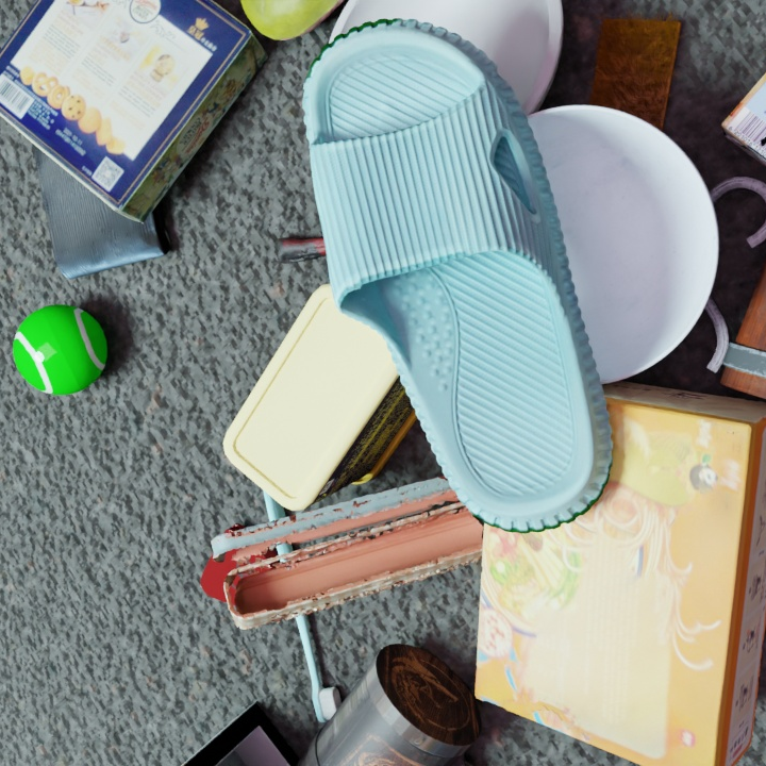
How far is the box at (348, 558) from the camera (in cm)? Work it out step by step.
Edges: (202, 589), (475, 518)
Real span ≈ 17.1 cm
Apparent span = √((475 − 202)² + (589 − 518)²) = 282 px
Focal length ≈ 980 px
Depth = focal length × real span / apparent span = 980 × 17.1 / 282 = 59.4 cm
